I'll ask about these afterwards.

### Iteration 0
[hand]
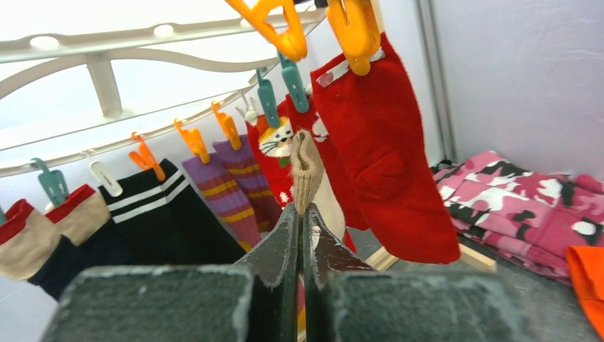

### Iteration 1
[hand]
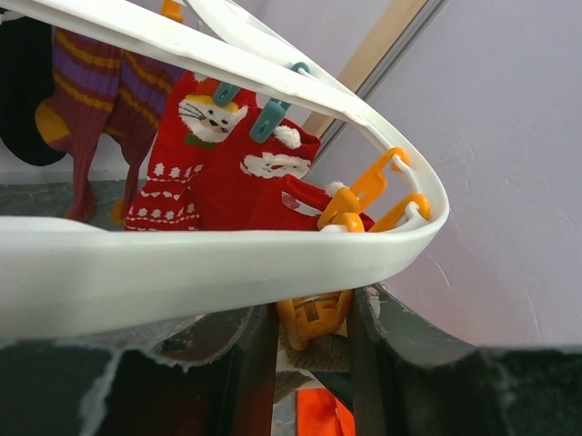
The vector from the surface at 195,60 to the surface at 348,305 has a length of 5in.
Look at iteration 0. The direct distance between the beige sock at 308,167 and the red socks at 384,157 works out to 6in.
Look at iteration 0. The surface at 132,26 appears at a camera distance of 7in.
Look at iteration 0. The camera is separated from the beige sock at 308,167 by 5in.
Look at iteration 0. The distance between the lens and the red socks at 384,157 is 10in.
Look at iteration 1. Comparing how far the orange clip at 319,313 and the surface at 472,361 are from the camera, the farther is the orange clip at 319,313.
